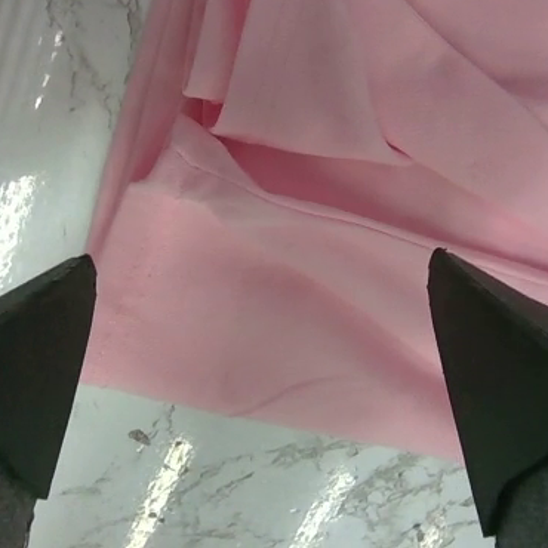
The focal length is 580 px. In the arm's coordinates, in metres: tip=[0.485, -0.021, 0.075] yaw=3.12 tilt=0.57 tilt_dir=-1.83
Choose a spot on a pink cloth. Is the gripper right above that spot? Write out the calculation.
Pink cloth: at (384, 74)
Where the gripper would land: (236, 197)
Error right in the picture ≈ 0.051 m
Error up in the picture ≈ 0.041 m
Picture right, in the arm's axes = (cos(yaw), sin(yaw)) = (cos(3.12), sin(3.12)) = (-1.000, 0.022)
Picture up, in the arm's axes = (-sin(yaw), cos(yaw)) = (-0.022, -1.000)
Move = error right · picture right + error up · picture up = 0.051 · (-1.000, 0.022) + 0.041 · (-0.022, -1.000) = (-0.052, -0.040) m
New position = tip + move = (0.485, -0.021) + (-0.052, -0.040) = (0.433, -0.061) m
Length of the move = √((-0.052)² + (-0.040)²) = 0.066 m
Lined up (within 0.02 m)? 0.066 ≥ 0.02, so no
